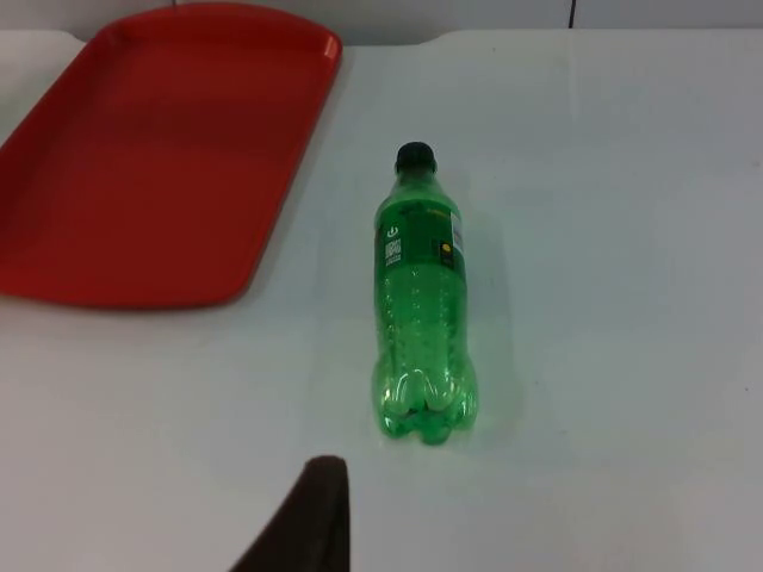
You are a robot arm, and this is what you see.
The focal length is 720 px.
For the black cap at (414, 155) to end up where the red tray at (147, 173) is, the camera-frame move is 22 cm left, 0 cm down and 7 cm forward.
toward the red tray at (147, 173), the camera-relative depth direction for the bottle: farther
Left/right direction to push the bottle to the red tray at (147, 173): left.
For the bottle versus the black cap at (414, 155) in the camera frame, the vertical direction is down.
